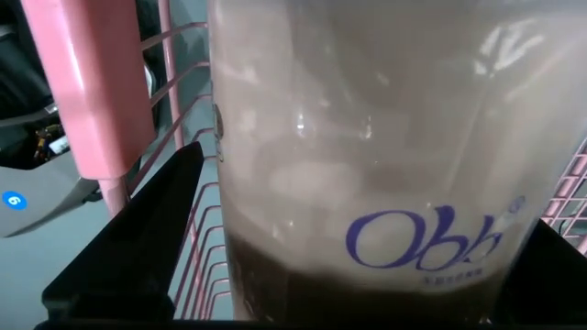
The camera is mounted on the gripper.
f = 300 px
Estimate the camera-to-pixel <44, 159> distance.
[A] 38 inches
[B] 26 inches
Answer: B
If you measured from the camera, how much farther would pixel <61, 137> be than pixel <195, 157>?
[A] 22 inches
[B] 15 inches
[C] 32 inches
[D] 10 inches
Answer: A
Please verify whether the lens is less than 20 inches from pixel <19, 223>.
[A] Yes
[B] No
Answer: B
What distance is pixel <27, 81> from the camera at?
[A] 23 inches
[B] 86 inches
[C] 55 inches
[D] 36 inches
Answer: A
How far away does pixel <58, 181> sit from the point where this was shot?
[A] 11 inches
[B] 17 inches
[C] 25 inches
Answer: C
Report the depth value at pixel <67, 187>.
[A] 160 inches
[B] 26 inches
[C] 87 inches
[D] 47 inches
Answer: B
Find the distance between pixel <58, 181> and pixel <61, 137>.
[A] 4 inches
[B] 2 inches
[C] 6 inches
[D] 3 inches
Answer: A
